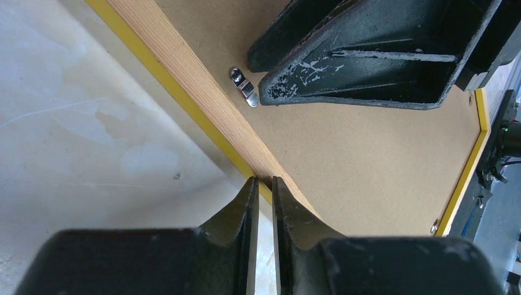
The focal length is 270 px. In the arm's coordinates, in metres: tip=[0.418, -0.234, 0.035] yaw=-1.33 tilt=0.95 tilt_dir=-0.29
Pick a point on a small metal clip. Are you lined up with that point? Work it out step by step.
Small metal clip: at (243, 84)
Spot straight below the gripper: (260, 180)
Offset right in the picture ~ -0.011 m
Offset up in the picture ~ 0.053 m
Picture right, in the arm's axes = (cos(yaw), sin(yaw)) = (cos(-1.33), sin(-1.33)) = (0.238, -0.971)
Picture up, in the arm's axes = (-sin(yaw), cos(yaw)) = (0.971, 0.238)
Move = offset right * picture right + offset up * picture up = -0.011 * (0.238, -0.971) + 0.053 * (0.971, 0.238) = (0.049, 0.023) m
Goal = tip + move = (0.418, -0.234) + (0.049, 0.023) = (0.467, -0.211) m
Distance to move = sqrt(0.049**2 + 0.023**2) = 0.054 m
Lined up (within 0.02 m)? 0.054 >= 0.02, so no
